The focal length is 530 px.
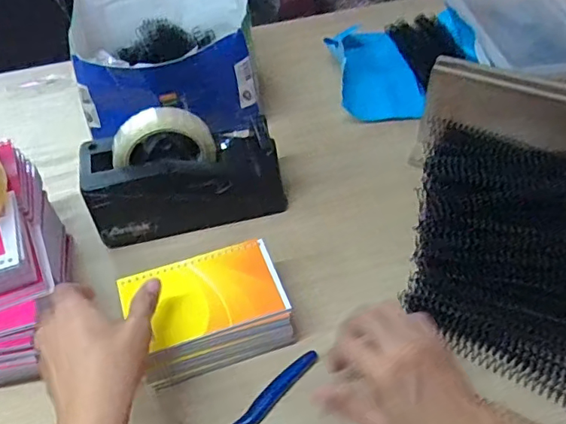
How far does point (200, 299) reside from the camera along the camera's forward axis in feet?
1.529

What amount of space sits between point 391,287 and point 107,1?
556 millimetres

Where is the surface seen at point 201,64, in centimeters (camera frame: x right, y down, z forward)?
(-9.9, -17.9, 63.3)

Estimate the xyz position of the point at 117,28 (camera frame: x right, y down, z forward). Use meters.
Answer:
(-0.241, -0.268, 0.759)

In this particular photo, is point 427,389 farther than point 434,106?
No

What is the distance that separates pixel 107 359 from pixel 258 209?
288 mm

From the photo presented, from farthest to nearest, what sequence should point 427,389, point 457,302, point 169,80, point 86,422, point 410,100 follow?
point 410,100 > point 169,80 > point 457,302 > point 427,389 > point 86,422

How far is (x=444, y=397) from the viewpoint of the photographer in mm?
375

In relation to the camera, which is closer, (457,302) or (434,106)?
(457,302)

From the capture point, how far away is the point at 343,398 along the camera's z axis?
411 mm

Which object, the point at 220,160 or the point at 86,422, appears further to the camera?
the point at 220,160

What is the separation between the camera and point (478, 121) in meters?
0.627

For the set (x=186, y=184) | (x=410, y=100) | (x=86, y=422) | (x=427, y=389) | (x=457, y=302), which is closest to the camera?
(x=86, y=422)

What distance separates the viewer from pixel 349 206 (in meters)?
0.639

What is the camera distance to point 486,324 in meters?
0.492

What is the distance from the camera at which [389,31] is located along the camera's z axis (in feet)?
2.893

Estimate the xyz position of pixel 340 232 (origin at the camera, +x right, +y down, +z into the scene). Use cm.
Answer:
(6.6, 2.4, 60.6)

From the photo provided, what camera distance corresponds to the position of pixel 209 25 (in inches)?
31.13

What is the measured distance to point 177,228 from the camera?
583mm

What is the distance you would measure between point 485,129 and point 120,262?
1.449 ft

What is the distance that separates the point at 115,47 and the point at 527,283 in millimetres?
628

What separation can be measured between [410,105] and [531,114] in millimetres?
168

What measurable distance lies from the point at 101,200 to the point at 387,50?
0.538 meters
